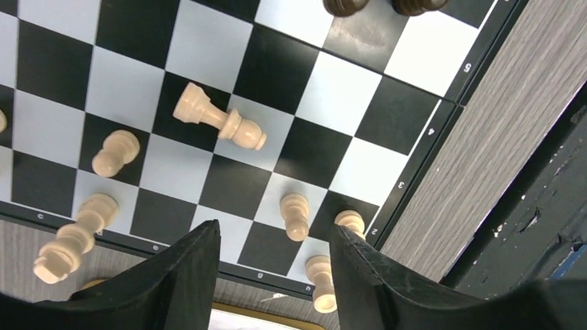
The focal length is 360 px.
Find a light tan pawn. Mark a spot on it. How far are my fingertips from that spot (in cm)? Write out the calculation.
Where the fingertips would meet: pixel (272, 229), depth ≈ 14.9 cm
Light tan pawn: pixel (195, 110), depth ≈ 15.6 cm
Forward = object depth − fingertip depth = 15.6 − 14.9 = 0.7 cm
Right of the fingertips ≈ -3.3 cm
Down from the fingertips ≈ -5.1 cm
Distance = √(forward² + right² + down²) = √(0.7² + (-3.3)² + (-5.1)²) = 6.1 cm
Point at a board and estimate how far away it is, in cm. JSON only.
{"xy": [83, 55], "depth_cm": 15.8}
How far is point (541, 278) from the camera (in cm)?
24.4
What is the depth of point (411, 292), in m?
0.075
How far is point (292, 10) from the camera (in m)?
0.153
